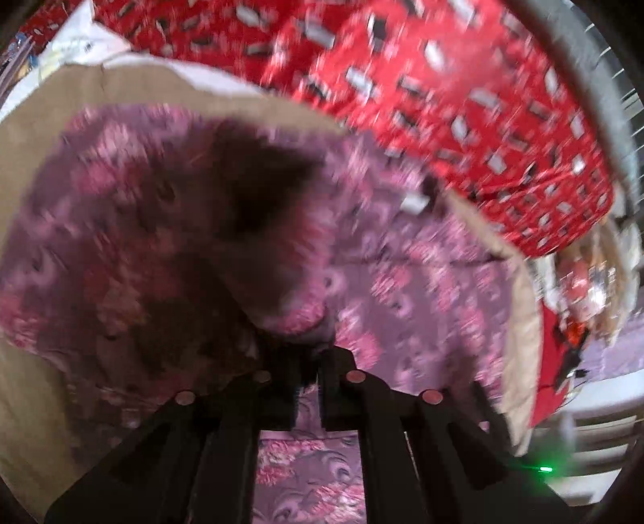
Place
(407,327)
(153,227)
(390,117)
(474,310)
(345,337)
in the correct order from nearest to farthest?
(153,227)
(345,337)
(407,327)
(474,310)
(390,117)

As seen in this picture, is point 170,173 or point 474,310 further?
point 474,310

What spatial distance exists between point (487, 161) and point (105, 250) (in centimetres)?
44.7

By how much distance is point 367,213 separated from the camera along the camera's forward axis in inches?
7.55

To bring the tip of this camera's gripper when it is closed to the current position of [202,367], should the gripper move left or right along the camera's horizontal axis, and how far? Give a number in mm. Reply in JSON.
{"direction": "left", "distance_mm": 62}

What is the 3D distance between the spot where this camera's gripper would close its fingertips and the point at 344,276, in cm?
5.6

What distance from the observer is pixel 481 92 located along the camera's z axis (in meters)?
0.192

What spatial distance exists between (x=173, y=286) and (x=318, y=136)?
0.159 meters

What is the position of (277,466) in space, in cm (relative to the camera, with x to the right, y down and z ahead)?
(-2.1, 12.7, 11.9)

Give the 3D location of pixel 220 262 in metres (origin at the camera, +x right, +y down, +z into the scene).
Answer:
(-0.052, -0.002, 0.136)

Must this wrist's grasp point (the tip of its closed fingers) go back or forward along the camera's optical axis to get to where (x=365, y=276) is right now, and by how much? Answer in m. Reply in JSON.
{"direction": "forward", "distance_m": 0.051}

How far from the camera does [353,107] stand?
0.273 m

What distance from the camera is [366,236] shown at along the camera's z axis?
187mm

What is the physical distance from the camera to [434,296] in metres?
0.211

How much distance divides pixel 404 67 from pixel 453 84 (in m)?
0.063

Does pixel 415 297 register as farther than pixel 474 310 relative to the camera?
No

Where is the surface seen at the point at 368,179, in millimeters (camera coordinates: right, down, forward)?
(49, -73, 199)

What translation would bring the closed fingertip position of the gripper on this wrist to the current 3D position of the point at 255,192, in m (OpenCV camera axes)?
(-0.037, -0.083, 0.026)

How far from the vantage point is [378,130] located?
0.298 metres

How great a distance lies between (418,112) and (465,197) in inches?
7.57

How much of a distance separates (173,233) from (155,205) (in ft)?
0.069

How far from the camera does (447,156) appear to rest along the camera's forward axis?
304 mm

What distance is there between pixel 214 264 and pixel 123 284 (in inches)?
2.32

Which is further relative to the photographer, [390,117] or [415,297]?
[390,117]

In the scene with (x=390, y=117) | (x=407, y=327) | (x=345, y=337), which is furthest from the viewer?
(x=390, y=117)

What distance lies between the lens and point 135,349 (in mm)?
110

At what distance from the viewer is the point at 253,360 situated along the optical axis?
0.128m
